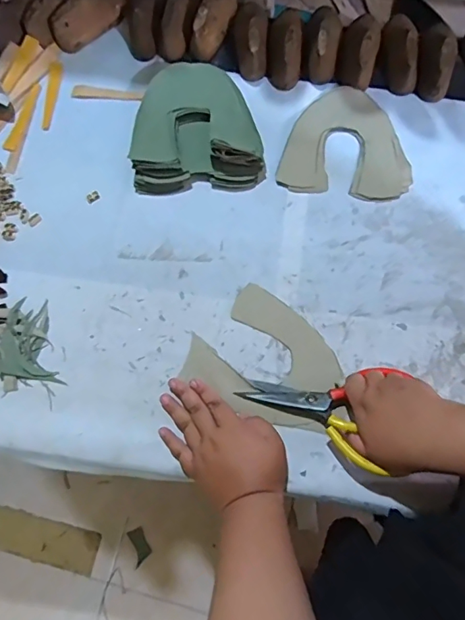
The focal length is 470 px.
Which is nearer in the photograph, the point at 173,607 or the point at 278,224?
the point at 278,224

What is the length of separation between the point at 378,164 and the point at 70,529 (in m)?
1.150

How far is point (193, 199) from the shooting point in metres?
0.629

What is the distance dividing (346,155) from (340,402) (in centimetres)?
34.2

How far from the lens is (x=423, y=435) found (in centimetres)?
42.8

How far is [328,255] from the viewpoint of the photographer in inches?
23.97

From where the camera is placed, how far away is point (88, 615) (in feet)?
3.801

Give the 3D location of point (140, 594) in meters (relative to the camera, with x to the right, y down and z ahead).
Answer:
(-0.230, 0.710, 1.169)

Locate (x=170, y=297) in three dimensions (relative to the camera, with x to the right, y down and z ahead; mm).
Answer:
(-78, -15, 589)

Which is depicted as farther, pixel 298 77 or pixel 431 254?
pixel 298 77

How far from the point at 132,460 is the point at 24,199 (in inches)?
14.97

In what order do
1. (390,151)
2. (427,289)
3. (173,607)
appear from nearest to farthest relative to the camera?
1. (427,289)
2. (390,151)
3. (173,607)

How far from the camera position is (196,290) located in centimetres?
59.3

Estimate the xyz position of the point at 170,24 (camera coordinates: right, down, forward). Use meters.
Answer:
(-0.090, -0.413, 0.675)

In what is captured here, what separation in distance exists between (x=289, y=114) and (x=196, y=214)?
0.658 ft

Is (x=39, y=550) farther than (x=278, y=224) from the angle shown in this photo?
Yes

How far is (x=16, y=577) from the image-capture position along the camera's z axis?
118.2 cm

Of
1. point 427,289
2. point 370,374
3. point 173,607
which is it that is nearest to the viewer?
point 370,374

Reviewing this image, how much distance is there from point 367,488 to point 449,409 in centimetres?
13.8

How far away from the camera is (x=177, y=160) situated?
612 mm

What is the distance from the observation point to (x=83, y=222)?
0.626 meters

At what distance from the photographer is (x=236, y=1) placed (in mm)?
732

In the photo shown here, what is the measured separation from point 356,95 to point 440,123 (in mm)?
125
